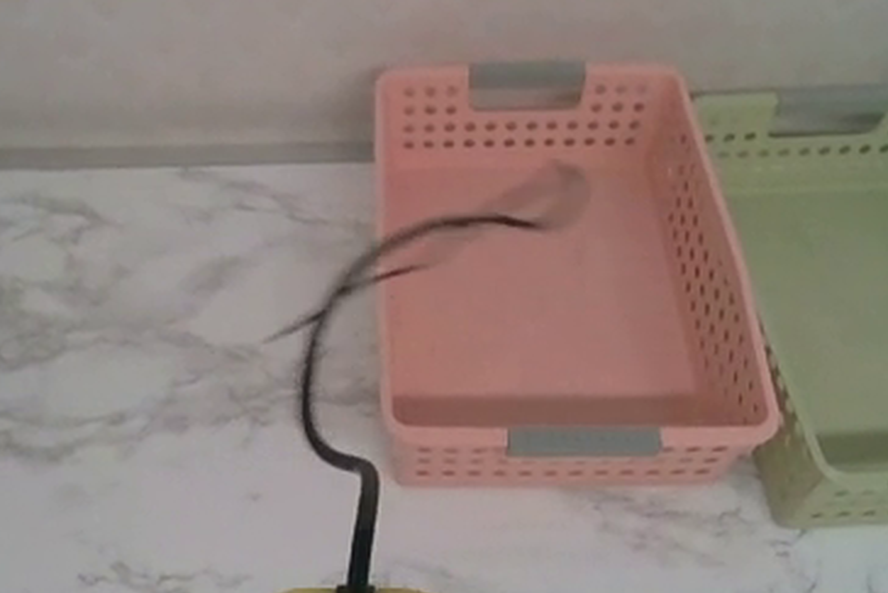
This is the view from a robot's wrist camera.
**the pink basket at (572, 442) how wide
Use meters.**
0.217

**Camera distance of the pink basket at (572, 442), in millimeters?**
494

